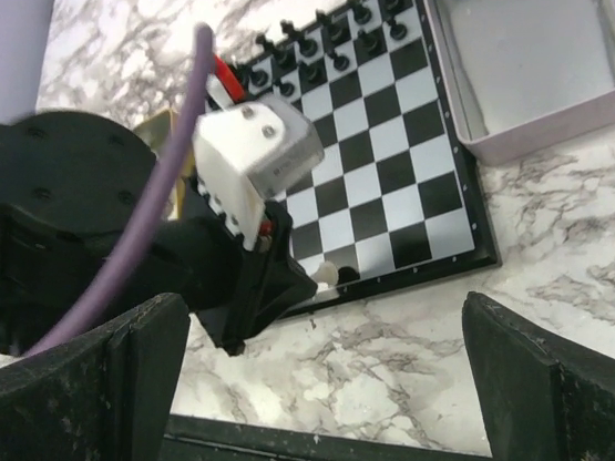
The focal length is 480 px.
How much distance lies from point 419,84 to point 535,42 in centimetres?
9.3

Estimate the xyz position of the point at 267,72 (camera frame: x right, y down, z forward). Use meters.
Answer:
(-0.040, -0.162, 0.503)

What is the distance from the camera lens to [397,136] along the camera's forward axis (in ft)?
1.303

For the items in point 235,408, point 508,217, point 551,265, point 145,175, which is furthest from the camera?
point 235,408

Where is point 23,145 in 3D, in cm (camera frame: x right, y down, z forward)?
(-9.8, -2.9, 17.4)

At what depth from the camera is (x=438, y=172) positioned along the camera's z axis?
36.9 centimetres

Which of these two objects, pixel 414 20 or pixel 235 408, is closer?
pixel 414 20

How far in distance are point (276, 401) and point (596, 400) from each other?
39.3 centimetres

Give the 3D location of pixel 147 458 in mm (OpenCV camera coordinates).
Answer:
(-39, 57, 120)

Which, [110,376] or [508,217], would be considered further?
[508,217]

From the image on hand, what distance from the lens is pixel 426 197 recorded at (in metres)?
0.370

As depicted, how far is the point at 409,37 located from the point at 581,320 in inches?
10.51

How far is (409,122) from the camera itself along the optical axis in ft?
1.291

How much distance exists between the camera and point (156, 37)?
670mm

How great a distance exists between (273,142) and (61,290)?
11.0cm

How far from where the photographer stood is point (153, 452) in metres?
0.124

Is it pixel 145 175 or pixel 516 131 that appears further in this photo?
pixel 516 131

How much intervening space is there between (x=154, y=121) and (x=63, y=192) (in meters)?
0.410

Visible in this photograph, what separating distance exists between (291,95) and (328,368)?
0.857ft

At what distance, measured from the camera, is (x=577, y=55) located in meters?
0.339

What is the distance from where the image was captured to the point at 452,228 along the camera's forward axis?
1.158ft

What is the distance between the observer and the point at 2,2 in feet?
2.887

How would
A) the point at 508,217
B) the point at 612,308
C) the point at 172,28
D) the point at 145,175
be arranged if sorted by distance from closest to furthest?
1. the point at 145,175
2. the point at 612,308
3. the point at 508,217
4. the point at 172,28
